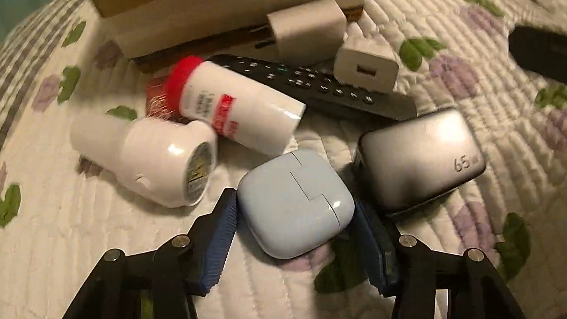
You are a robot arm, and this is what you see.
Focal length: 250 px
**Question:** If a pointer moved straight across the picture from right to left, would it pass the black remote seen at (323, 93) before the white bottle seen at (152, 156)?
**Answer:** Yes.

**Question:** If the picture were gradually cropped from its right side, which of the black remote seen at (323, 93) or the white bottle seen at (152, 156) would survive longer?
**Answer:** The white bottle.

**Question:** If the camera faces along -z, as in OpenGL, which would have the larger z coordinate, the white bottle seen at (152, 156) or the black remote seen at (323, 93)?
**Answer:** The white bottle.

